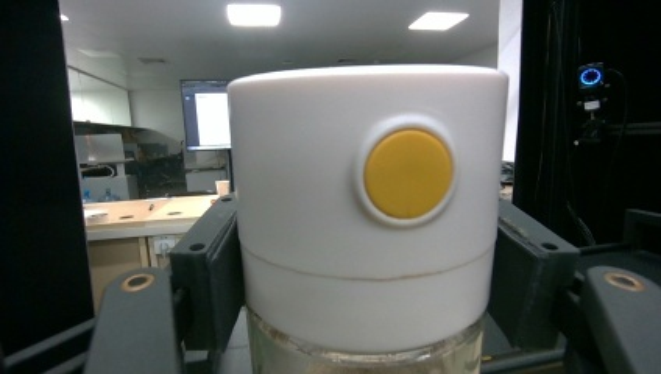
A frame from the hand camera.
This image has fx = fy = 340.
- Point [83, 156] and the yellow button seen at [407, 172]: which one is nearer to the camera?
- The yellow button seen at [407, 172], it seems.
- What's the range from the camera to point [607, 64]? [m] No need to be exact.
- It's about 1.03 m away.
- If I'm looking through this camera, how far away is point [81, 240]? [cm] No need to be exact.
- Roughly 121 cm from the viewpoint.
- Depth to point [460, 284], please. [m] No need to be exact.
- 0.06 m from the camera.
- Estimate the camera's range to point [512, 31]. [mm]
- Maybe 2034 mm.
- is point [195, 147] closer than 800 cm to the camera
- yes
